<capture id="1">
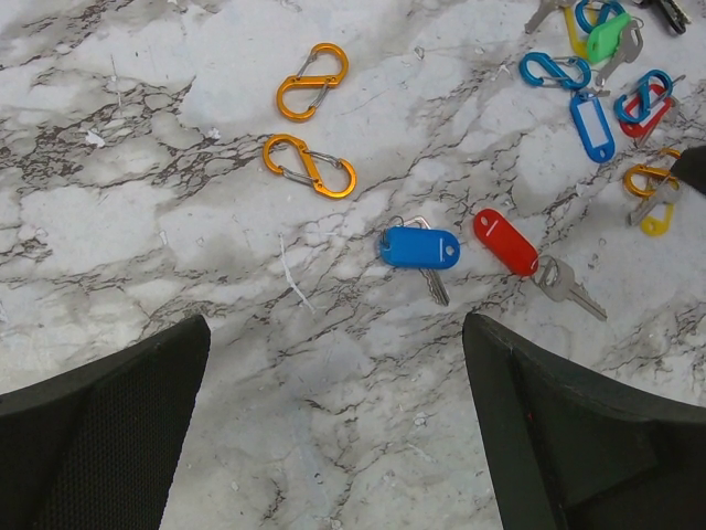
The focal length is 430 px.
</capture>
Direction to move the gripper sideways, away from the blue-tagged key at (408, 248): left.
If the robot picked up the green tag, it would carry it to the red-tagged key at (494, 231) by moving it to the left in the frame.
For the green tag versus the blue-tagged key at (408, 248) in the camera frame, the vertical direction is up.
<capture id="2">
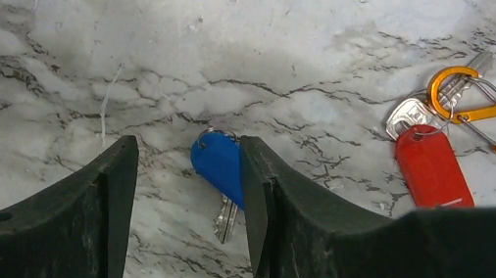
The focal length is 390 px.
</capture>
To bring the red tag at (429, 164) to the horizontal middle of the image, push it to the left.
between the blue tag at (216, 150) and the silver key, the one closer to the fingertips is the blue tag.
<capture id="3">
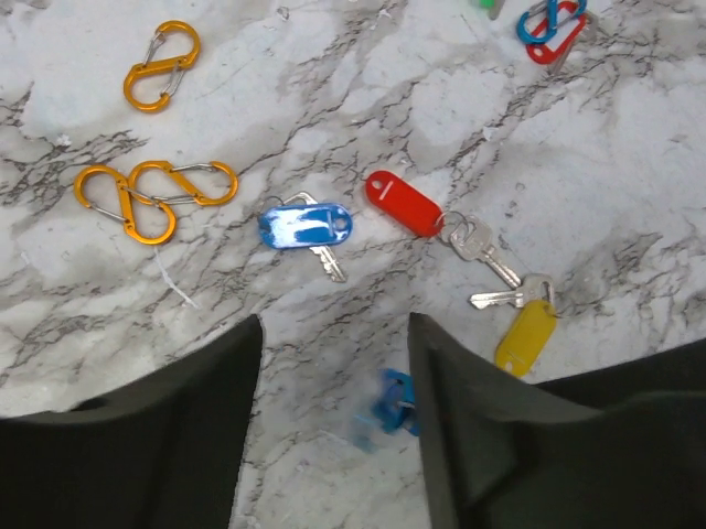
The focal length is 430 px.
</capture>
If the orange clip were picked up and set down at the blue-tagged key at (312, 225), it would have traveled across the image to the right.
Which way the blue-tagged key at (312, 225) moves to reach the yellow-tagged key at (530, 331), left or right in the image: right.
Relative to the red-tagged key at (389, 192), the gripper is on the left.
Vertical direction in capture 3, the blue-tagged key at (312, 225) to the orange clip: up.
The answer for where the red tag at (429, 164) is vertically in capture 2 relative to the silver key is up.
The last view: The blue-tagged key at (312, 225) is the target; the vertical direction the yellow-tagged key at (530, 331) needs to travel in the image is up.
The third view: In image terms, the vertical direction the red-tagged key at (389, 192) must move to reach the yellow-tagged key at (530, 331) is down.
